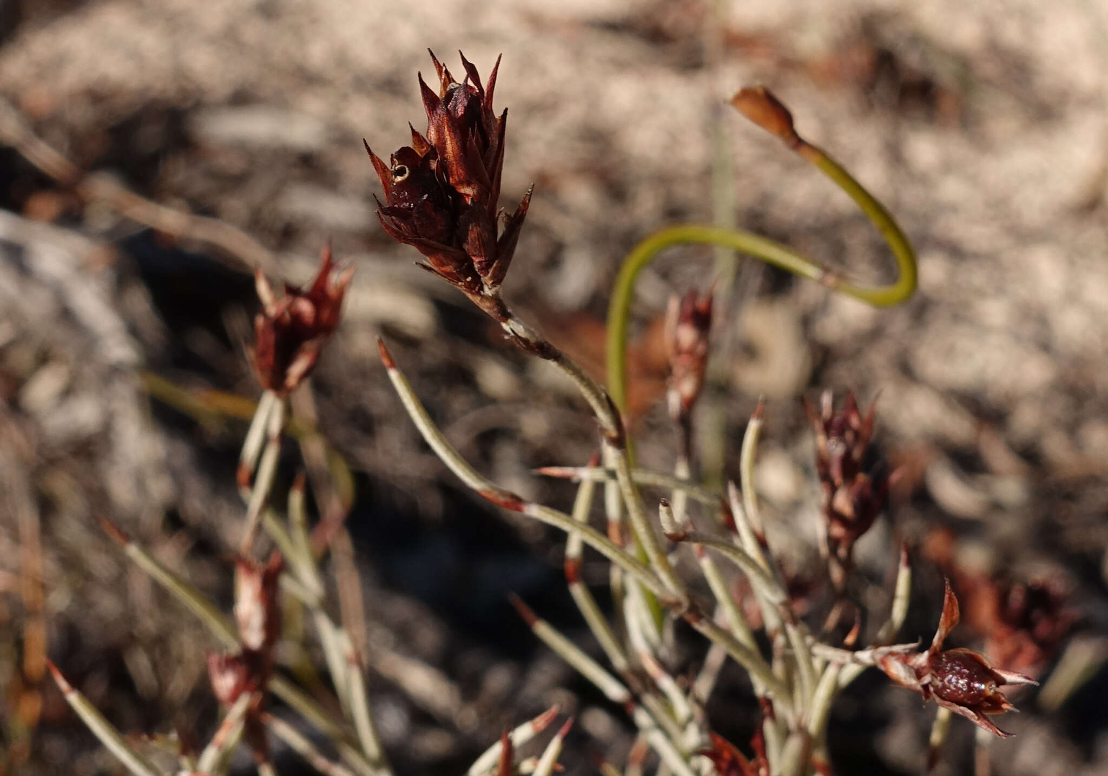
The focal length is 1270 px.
The wiry stem @ [506, 494] has a width of 1 mm.
Physically, the wiry stem @ [506, 494] is about 22 mm in length.
The direct distance between the brown seed capsule @ [454, 186] and the wiry stem @ [506, 494] works out to 21 mm.
Taking its longest dimension, the brown seed capsule @ [454, 186] measures about 12 mm.
In this image, the depth of the brown seed capsule @ [454, 186] is roughly 60 mm.
From the viewpoint of this photo, the wiry stem @ [506, 494] is 73 mm away.
